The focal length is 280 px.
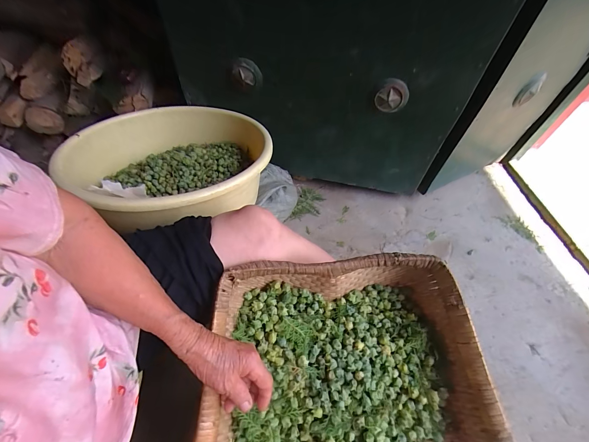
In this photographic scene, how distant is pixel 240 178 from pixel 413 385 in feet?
1.512

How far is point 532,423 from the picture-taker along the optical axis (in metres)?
0.593

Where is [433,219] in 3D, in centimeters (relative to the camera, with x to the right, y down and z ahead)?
(44.8, -0.6, 90.2)

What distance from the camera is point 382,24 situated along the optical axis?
455 mm

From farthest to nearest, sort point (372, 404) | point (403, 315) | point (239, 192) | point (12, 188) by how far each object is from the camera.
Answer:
point (239, 192)
point (403, 315)
point (372, 404)
point (12, 188)

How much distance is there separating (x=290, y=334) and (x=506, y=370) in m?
0.564

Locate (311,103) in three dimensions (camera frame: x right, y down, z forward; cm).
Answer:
(4.7, -32.2, 76.0)

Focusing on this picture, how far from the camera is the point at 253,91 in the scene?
804 millimetres

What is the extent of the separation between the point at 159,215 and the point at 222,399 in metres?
0.327

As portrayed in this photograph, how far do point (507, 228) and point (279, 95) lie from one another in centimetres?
80.4

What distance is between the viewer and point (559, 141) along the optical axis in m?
1.114

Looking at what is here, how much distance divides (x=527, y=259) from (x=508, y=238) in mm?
77

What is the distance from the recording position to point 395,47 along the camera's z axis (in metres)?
0.532

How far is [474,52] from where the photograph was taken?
0.546m

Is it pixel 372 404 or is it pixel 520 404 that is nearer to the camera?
pixel 372 404

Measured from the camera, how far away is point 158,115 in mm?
784

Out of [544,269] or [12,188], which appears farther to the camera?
[544,269]

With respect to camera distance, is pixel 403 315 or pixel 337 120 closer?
pixel 403 315

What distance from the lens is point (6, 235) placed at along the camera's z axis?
0.206 m

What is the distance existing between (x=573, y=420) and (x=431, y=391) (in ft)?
1.457

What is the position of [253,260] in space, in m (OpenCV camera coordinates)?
(-0.068, 0.063, 0.451)

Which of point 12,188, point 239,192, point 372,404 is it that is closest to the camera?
point 12,188

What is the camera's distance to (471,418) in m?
0.413
